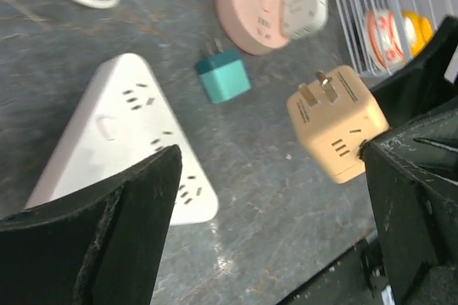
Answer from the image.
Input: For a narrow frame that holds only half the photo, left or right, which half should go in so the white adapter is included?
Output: Right.
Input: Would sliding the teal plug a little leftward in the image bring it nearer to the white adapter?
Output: No.
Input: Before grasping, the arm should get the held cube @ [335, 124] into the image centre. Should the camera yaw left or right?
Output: Right.
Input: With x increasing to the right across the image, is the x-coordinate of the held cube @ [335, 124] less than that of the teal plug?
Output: No.
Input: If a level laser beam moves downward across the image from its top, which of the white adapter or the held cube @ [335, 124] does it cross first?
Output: The white adapter.
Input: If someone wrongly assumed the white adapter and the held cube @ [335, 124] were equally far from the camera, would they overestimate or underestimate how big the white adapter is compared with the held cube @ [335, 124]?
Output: Underestimate.
